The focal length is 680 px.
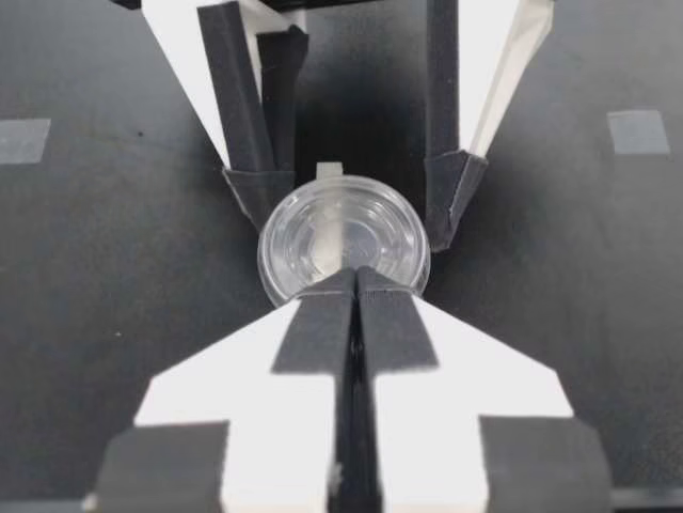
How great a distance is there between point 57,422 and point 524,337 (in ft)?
0.442

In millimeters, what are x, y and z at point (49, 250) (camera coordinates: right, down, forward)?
(-99, -1, 215)

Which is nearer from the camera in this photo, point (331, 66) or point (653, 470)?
point (653, 470)

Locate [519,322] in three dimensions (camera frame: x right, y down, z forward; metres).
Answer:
(0.046, 0.020, 0.199)

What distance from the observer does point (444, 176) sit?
161 millimetres

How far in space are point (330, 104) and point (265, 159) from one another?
71mm

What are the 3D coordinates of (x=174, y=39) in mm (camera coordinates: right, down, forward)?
(-46, -52, 165)

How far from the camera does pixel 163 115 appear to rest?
23.6cm

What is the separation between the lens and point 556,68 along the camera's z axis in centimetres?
24.0

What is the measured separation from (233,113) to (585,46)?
0.141 m

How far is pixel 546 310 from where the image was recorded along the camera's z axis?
0.201 m

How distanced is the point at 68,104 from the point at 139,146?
0.034 m

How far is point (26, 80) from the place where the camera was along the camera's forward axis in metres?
0.246

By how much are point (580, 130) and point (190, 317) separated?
14.0cm

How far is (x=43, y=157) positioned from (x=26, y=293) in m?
0.050

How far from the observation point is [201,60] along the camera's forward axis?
0.542ft

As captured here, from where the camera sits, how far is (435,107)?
15.8cm

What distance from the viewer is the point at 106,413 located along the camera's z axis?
0.191 metres

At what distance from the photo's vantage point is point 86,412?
19.2 centimetres
